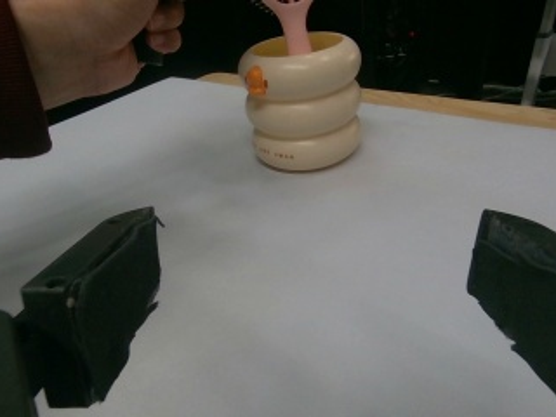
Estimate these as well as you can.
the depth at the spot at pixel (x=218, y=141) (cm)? 41.7 centimeters
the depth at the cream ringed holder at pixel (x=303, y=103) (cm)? 29.7 centimeters
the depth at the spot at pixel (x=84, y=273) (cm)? 6.5 centimeters
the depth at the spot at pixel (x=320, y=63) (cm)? 28.4 centimeters
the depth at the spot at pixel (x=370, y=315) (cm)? 20.4 centimeters
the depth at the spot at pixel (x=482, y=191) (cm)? 27.9 centimeters
